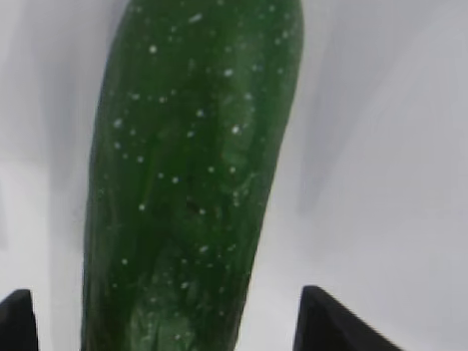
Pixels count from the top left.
[request] what correction lines the end effector up with the dark green cucumber at pixel (185,227)? horizontal and vertical
(Unit: centimetres) Digits only. Positive means right and up.
[reply] 0.5, 2.9
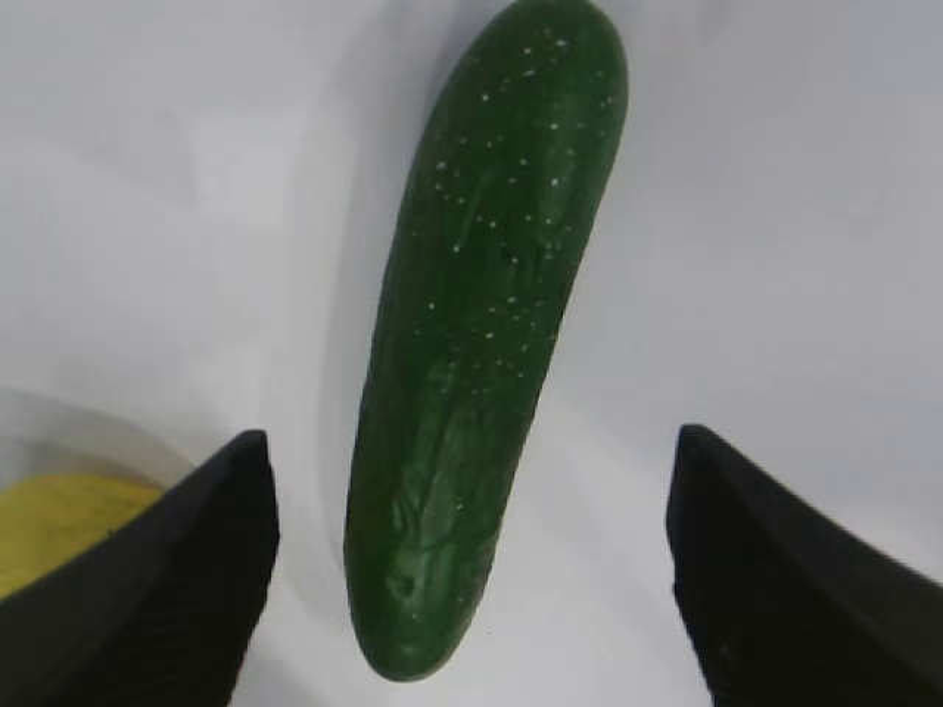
[request] what correction lines the end effector up with the cucumber at pixel (486,355)? horizontal and vertical
(Unit: centimetres) Digits only. Count right and up as positive.
[reply] 0.5, 0.3
